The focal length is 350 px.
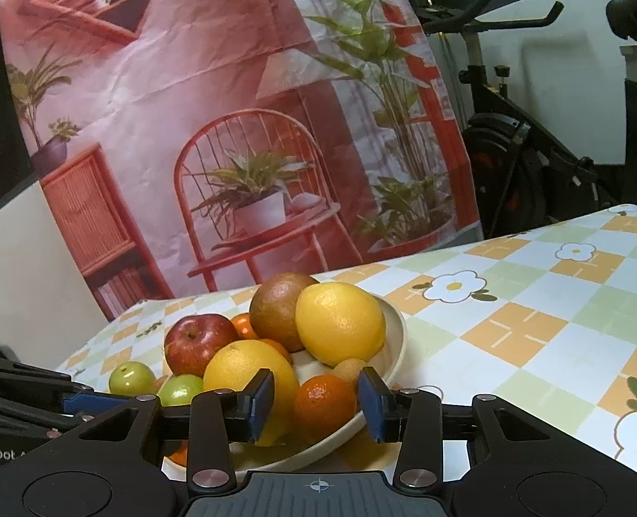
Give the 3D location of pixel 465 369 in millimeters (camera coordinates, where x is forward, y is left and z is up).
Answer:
(202, -94, -69)

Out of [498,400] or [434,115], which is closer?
[498,400]

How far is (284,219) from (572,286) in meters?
0.854

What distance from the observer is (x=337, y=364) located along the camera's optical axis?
0.230 metres

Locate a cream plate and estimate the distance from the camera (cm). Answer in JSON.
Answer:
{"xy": [398, 336], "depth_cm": 22.6}

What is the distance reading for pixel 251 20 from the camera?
859 mm

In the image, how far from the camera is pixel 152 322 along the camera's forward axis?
0.551m

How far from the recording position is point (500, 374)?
0.603 ft

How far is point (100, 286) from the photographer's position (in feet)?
2.834

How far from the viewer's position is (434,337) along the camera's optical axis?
0.812 feet

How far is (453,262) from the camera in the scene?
355mm

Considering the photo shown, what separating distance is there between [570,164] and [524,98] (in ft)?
2.128

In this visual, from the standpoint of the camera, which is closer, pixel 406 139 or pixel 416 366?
pixel 416 366

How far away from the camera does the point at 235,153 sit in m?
0.932

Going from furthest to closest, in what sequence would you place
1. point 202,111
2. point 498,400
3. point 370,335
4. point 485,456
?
1. point 202,111
2. point 370,335
3. point 498,400
4. point 485,456

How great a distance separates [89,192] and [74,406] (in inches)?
33.82

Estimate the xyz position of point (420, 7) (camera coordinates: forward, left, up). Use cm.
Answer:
(106.4, -39.2, 99.0)

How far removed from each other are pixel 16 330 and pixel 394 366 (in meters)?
1.560
